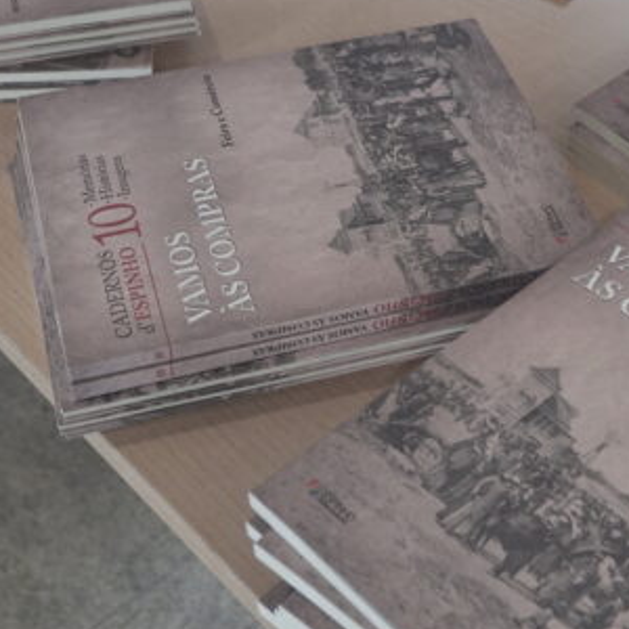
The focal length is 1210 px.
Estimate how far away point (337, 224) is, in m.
0.62
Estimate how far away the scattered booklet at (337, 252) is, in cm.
63.3
